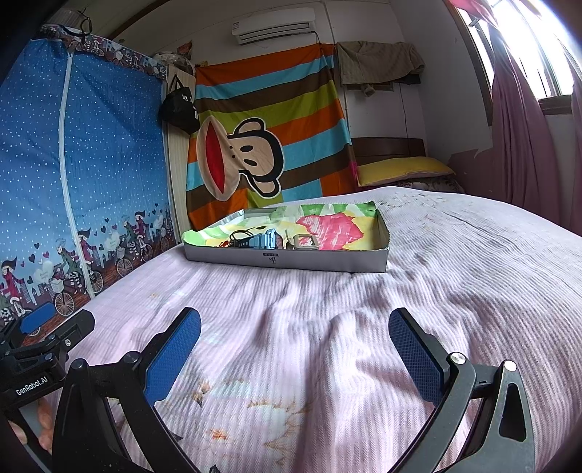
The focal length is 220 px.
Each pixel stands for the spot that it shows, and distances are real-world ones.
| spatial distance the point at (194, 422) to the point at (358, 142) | 1906 millimeters |
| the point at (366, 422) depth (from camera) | 98 millimeters |
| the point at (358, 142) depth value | 1632 millimeters |
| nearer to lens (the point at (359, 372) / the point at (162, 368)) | the point at (162, 368) |
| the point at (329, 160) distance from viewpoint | 1532 millimeters |
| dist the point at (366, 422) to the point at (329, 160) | 1622 millimeters |
